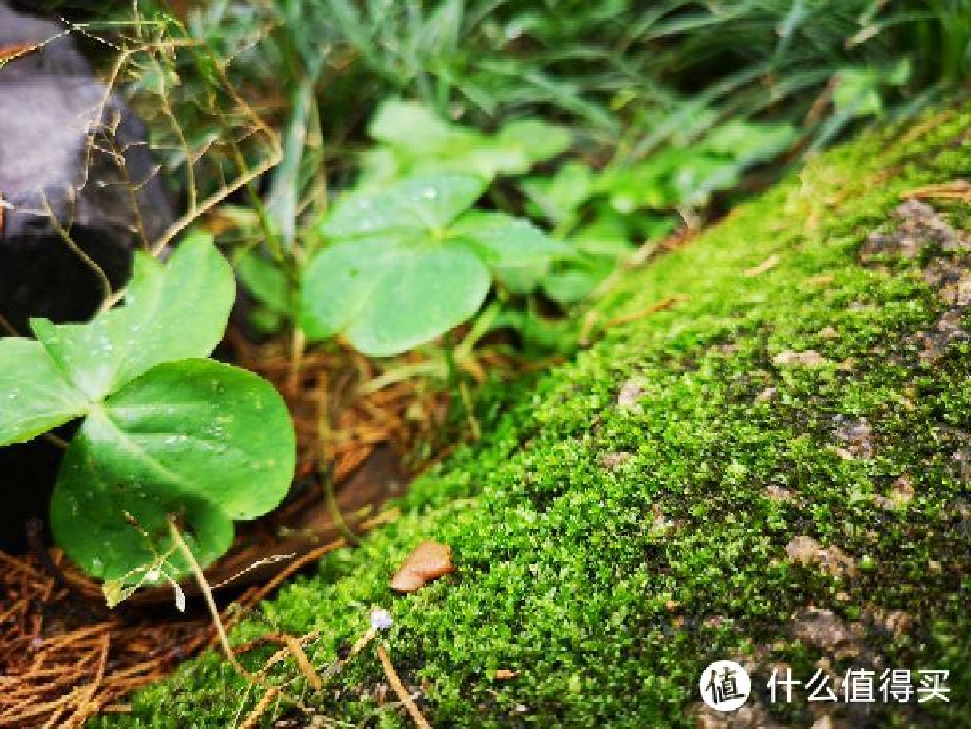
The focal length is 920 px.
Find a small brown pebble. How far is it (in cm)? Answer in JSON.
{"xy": [424, 566], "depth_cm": 14.3}
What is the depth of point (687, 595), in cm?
12.6
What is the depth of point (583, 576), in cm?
13.1
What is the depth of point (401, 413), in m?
0.209
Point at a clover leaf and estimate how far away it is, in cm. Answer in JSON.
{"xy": [412, 261], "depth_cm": 16.9}
